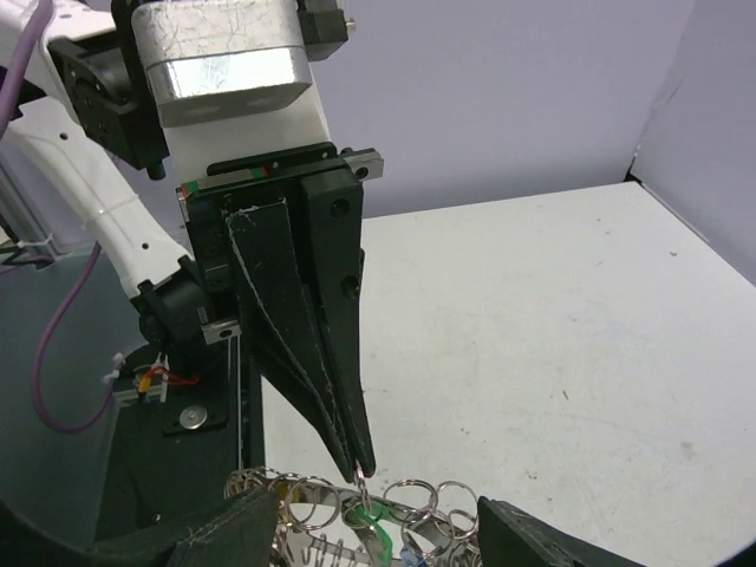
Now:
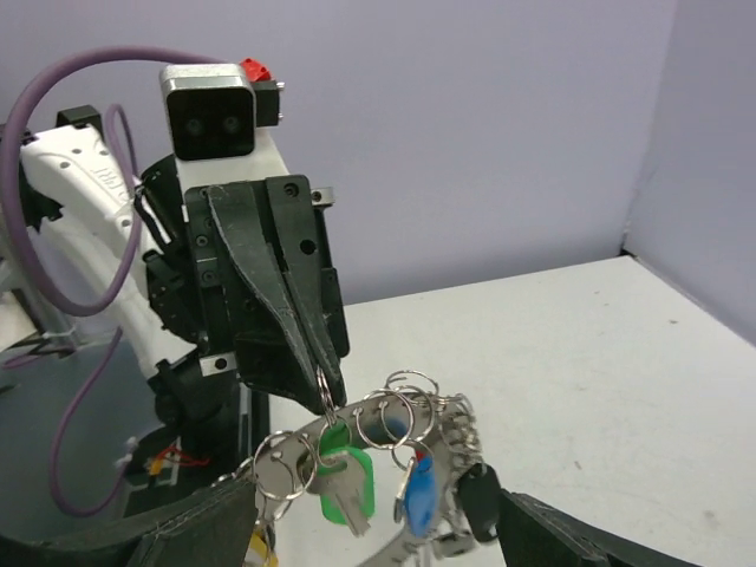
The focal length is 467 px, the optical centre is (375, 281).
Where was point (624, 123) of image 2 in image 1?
[652, 32]
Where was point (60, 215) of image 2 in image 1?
[21, 114]
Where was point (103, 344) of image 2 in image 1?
[82, 255]
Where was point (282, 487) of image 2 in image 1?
moved
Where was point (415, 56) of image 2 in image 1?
out of view
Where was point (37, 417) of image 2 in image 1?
[18, 330]
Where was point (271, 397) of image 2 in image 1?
hidden
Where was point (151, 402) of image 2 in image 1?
[135, 320]
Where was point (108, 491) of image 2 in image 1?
[96, 407]
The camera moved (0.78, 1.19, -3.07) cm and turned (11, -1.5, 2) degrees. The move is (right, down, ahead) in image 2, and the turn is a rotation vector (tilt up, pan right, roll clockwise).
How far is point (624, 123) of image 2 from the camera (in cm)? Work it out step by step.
Match in image 1: (652, 32)
Lens distortion: small
With the camera's turn undone = (652, 32) rotated by (-11, 1.5, -2) degrees = (639, 126)
Parallax in x = 639 − 624 = 15 px
Pixels from centre = 639 − 375 = 264 px
Depth = (focal length × move right − pixels from centre × move ahead) / parallax = (467 × 0.78 − 264 × (-3.07)) / 15 = (364.26 − (-810.48)) / 15 = 1174.74 / 15 = 78.3 cm
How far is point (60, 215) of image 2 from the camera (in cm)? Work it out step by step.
Match in image 1: (21, 114)
Lens distortion: small
With the camera's turn undone = (21, 114) rotated by (-11, 1.5, -2) degrees = (51, 223)
Parallax in x = 51 − 60 = -9 px, too small to triangulate
Estimated depth ≈ 45.4 cm
